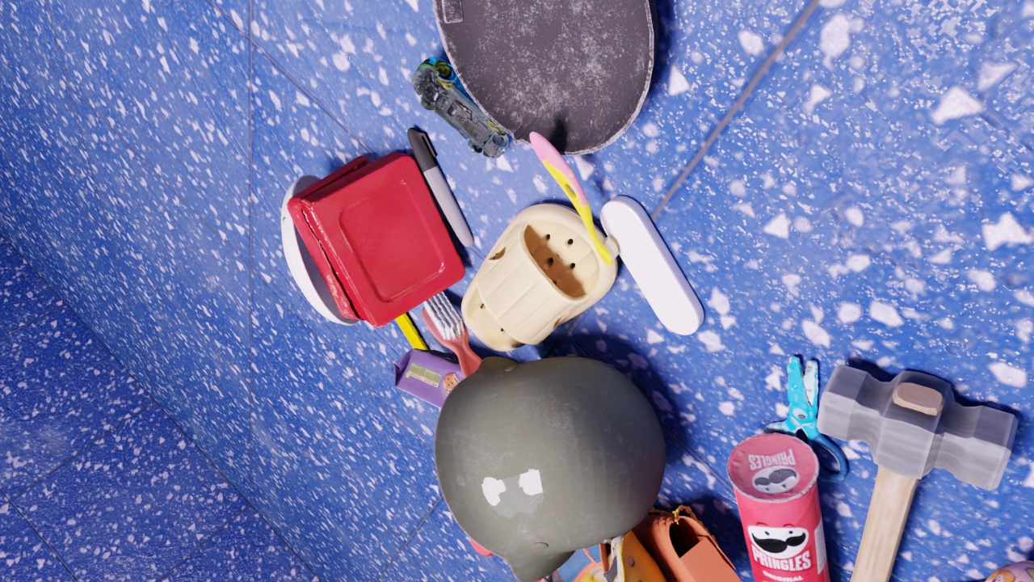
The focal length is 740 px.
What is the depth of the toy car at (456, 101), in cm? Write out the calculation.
Opposite edges: (419, 65), (498, 157)
Physical size parallel to the image plane ≈ 10.8 cm
Apparent size = √((498 - 419)² + (157 - 65)²) = 121 px
Distance = focal length × physical size / apparent size = 740 × 10.8 / 121 = 66.0 cm
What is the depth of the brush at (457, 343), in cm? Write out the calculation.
Opposite edges: (429, 299), (476, 370)
Physical size parallel to the image plane ≈ 9.6 cm
Apparent size = √((476 - 429)² + (370 - 299)²) = 85 px
Distance = focal length × physical size / apparent size = 740 × 9.6 / 85 = 83.6 cm
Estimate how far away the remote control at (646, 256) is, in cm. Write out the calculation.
Opposite edges: (611, 199), (693, 333)
Physical size parallel to the image plane ≈ 13.5 cm
Apparent size = √((693 - 611)² + (333 - 199)²) = 157 px
Distance = focal length × physical size / apparent size = 740 × 13.5 / 157 = 63.6 cm
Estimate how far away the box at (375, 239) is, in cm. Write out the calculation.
Opposite edges: (340, 167), (414, 307)
Physical size parallel to the image plane ≈ 17.0 cm
Apparent size = √((414 - 340)² + (307 - 167)²) = 158 px
Distance = focal length × physical size / apparent size = 740 × 17.0 / 158 = 79.6 cm
